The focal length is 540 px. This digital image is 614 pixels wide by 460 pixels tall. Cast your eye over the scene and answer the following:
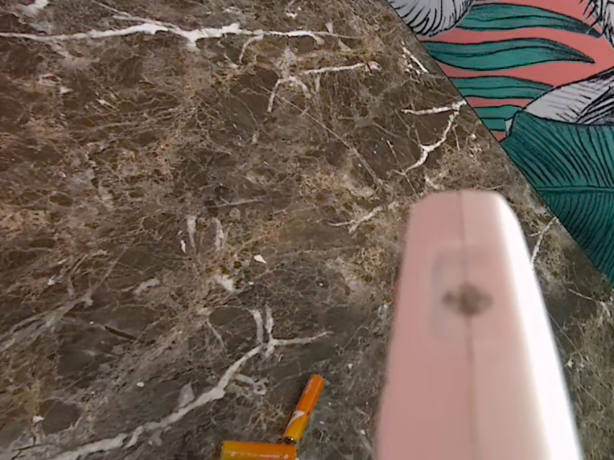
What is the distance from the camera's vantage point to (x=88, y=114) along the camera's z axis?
0.420 metres

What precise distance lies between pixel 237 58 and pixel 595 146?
426mm

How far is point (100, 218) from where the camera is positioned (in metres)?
0.386

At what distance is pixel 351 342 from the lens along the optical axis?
0.411 m

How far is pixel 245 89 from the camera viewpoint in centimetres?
49.1

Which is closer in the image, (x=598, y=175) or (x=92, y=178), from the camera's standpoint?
(x=92, y=178)

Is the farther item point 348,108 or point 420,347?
point 348,108

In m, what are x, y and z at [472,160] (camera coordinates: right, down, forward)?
(0.186, -0.075, 0.592)

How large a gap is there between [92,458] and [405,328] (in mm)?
295

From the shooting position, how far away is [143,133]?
430mm

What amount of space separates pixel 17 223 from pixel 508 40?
21.36 inches

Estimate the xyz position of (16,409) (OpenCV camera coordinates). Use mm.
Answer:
(-133, 83, 320)

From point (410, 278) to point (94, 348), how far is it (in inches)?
12.02

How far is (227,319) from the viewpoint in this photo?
38.4 centimetres

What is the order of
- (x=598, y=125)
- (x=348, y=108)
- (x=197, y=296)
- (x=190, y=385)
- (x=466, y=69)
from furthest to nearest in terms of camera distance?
(x=466, y=69)
(x=598, y=125)
(x=348, y=108)
(x=197, y=296)
(x=190, y=385)

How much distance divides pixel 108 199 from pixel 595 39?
0.520m

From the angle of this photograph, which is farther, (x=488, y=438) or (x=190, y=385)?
(x=190, y=385)

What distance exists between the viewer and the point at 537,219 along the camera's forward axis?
0.593 m

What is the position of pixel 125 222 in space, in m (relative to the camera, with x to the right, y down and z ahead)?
(-0.105, -0.004, 0.392)

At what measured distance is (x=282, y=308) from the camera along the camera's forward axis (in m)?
0.403

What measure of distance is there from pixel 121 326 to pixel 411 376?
12.60 inches

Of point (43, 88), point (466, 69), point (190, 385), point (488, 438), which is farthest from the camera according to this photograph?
point (466, 69)

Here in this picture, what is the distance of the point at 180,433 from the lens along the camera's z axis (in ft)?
1.112
